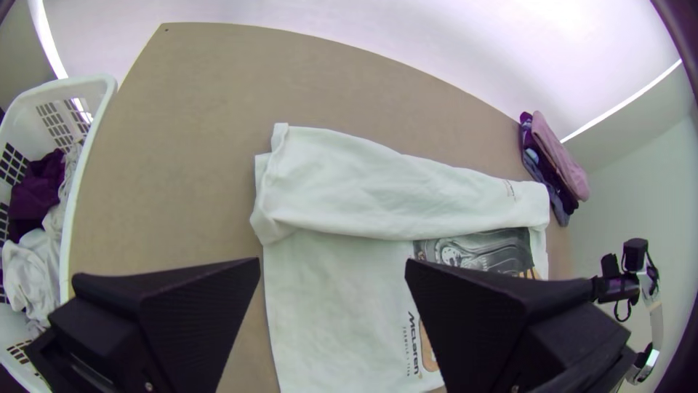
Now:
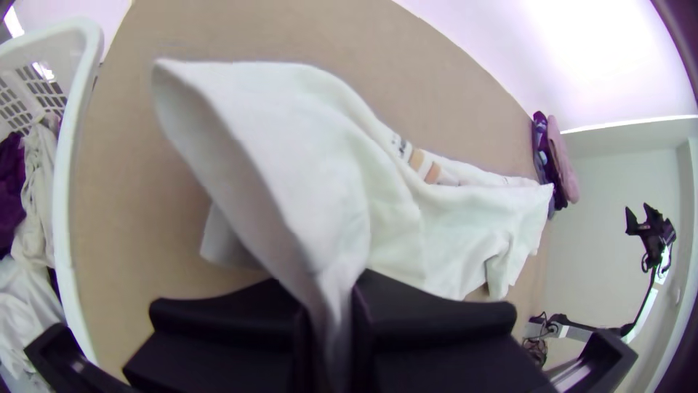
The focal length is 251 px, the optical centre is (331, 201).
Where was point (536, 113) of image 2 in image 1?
[523, 115]
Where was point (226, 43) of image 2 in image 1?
[175, 86]
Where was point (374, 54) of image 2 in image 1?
[279, 77]
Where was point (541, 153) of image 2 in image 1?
[528, 151]
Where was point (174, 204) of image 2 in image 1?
[132, 167]
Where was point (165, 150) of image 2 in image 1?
[134, 141]
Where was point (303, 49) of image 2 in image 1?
[220, 83]
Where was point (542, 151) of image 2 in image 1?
[529, 148]
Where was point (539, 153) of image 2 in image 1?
[527, 152]
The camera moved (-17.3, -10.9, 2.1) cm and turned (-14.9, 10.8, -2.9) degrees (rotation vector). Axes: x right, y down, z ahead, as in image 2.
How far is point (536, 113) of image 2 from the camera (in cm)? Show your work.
In image 1: (523, 115)
Lens distortion: too large to triangulate
Estimated depth ≈ 58.0 cm
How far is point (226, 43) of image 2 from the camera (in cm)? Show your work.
In image 1: (175, 86)
Lens distortion: too large to triangulate
Estimated depth ≈ 16.3 cm
